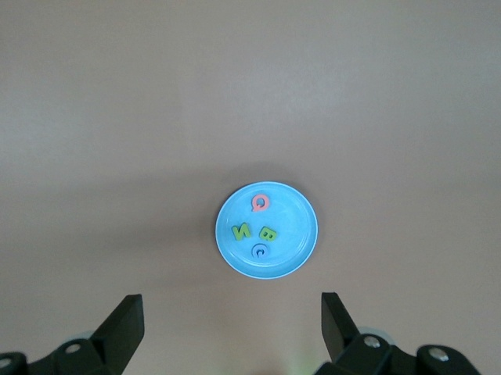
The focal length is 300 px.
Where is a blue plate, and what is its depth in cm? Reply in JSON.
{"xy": [267, 226], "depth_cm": 60.8}
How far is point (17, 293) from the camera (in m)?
0.625
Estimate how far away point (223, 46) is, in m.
0.543
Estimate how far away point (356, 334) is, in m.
0.113
